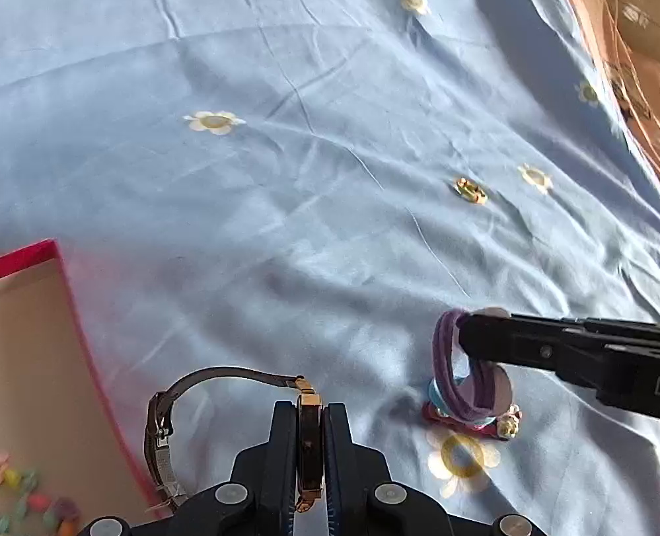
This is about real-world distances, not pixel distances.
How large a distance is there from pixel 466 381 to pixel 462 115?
1.266 feet

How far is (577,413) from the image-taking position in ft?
0.708

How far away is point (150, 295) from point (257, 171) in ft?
0.404

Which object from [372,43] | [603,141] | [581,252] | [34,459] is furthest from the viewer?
[603,141]

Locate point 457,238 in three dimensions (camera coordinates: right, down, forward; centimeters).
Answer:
(9.4, -2.3, 29.2)

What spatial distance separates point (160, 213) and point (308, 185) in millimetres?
105

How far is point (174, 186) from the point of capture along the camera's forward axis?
0.262 meters

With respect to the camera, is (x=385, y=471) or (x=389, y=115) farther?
(x=389, y=115)

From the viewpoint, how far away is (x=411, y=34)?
0.453 metres

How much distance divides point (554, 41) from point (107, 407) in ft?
2.368

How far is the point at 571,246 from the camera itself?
33.0 centimetres

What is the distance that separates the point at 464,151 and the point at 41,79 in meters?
0.415

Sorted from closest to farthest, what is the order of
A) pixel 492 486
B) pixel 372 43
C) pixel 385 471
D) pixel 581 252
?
pixel 385 471 < pixel 492 486 < pixel 581 252 < pixel 372 43

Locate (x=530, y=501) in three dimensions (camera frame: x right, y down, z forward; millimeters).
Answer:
(110, 121, 172)

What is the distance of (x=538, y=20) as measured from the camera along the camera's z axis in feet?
1.666

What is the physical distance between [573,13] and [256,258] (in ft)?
2.444

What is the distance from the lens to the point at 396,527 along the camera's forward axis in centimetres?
6.7

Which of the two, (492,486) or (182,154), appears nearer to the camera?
(492,486)

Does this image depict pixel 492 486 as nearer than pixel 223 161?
Yes

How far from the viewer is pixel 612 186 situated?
19.19 inches

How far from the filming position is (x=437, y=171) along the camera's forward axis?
0.349 metres

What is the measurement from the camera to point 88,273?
213 mm

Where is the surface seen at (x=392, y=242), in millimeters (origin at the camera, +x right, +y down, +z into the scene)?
(42, -17, 275)
